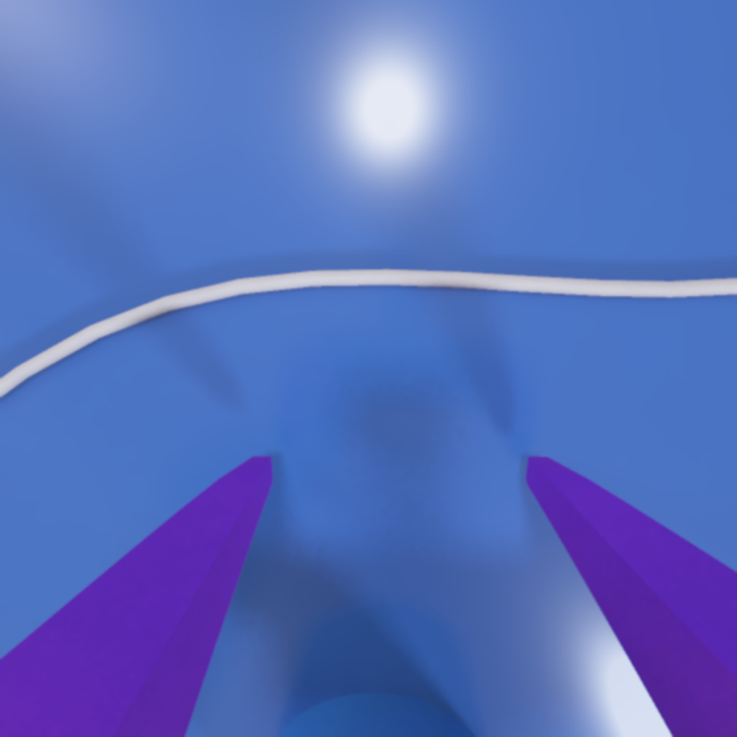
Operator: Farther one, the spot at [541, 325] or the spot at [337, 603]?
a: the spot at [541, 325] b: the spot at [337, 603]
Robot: b
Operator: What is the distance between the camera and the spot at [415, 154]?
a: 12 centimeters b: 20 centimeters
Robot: a
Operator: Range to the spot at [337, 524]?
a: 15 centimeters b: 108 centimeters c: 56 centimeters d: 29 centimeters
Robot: a
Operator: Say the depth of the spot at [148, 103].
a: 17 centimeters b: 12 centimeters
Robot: b
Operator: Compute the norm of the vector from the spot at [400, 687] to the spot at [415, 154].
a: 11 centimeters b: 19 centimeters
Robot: b
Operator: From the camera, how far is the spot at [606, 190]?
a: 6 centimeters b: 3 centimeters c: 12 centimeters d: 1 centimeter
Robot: c
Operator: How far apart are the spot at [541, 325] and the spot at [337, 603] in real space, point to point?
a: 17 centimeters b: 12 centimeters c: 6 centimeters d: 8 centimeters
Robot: b
